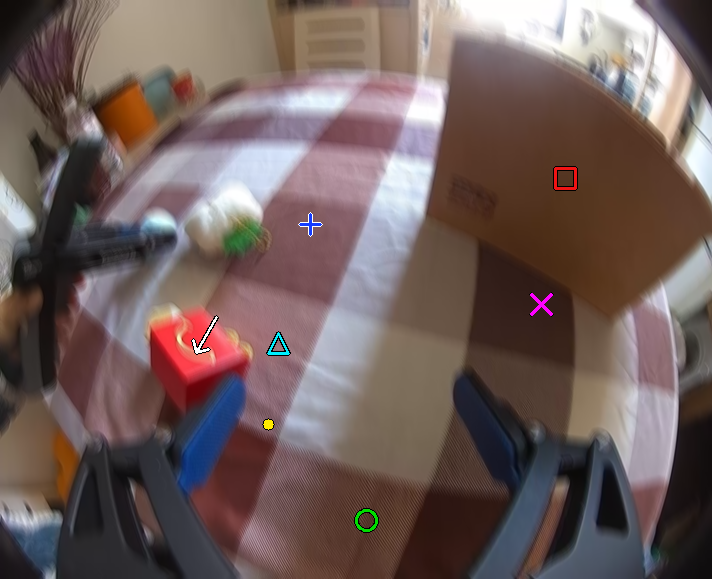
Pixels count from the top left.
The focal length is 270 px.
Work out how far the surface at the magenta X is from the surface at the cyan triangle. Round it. 22 centimetres
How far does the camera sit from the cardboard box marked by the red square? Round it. 12 centimetres
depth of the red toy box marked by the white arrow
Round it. 14 centimetres
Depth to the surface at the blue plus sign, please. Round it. 24 centimetres
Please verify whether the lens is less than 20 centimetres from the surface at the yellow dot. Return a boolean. true
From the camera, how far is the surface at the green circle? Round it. 13 centimetres
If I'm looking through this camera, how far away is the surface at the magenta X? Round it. 19 centimetres
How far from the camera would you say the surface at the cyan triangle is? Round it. 19 centimetres
